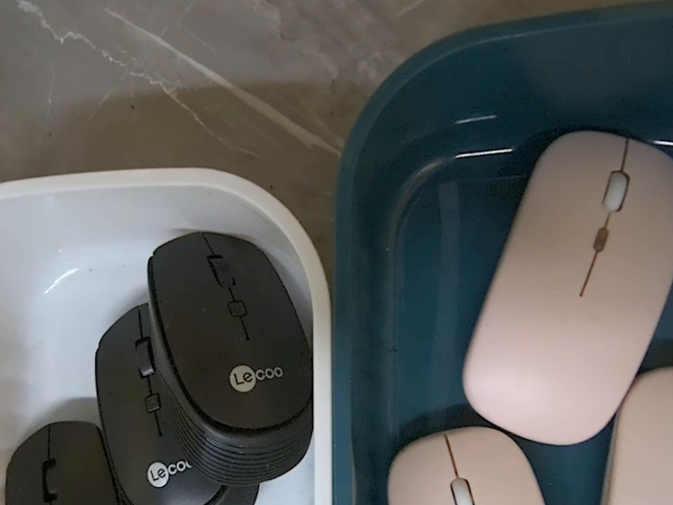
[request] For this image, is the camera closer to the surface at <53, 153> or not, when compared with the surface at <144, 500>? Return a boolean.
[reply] false
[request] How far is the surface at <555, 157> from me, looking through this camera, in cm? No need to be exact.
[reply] 23
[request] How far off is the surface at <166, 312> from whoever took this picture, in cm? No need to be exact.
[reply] 20
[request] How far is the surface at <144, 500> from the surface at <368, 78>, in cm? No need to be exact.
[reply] 19
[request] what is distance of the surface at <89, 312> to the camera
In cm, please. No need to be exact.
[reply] 24
